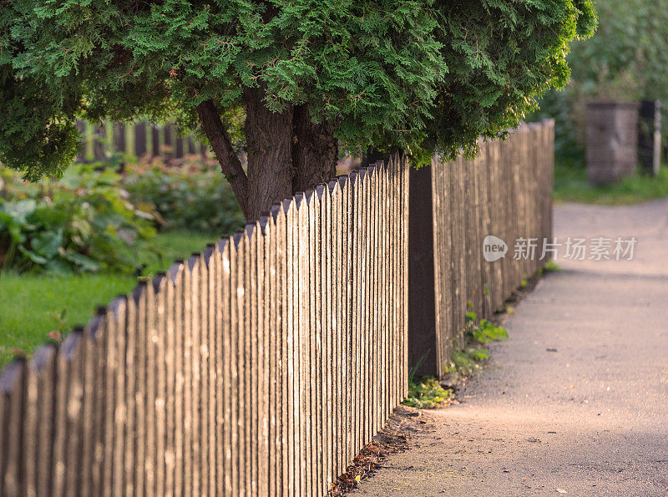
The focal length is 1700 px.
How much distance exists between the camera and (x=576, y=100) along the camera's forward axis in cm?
3722

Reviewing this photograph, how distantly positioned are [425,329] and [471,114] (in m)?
2.61

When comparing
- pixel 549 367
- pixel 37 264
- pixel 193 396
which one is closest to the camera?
pixel 193 396

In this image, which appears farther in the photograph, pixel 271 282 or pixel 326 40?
pixel 326 40

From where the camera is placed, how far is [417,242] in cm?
1107

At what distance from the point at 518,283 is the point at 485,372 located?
5.34 m

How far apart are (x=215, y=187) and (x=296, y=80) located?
15.0 metres

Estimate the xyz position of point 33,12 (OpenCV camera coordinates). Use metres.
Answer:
(-1.31, -1.03, 7.41)

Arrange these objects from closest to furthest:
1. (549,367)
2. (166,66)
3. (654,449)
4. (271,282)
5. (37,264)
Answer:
(271,282) → (166,66) → (654,449) → (549,367) → (37,264)

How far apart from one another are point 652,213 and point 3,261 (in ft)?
51.9

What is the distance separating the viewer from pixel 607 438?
9.44 meters

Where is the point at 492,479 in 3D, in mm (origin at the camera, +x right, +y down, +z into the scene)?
(757, 1107, 8133)

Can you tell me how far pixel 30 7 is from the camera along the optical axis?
292 inches

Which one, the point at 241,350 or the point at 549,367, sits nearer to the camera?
the point at 241,350

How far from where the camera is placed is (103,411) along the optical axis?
13.6 feet

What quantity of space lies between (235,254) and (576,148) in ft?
108

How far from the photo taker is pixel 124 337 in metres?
4.30

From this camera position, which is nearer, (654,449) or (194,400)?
(194,400)

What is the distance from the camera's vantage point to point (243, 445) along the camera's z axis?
19.0 ft

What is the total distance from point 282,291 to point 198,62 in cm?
147

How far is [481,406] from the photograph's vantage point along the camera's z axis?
35.4ft

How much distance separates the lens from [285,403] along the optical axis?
654 cm

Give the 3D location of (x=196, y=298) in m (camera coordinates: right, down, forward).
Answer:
(-0.41, 0.15, 5.04)
